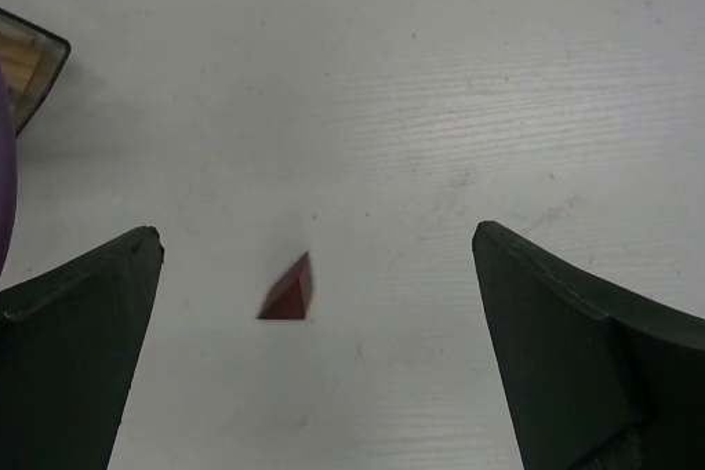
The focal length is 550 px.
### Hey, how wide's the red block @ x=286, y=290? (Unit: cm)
2.3 cm, roughly.

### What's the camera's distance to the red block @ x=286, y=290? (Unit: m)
0.336 m, roughly.

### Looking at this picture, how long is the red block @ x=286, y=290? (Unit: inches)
Approximately 1.8 in.

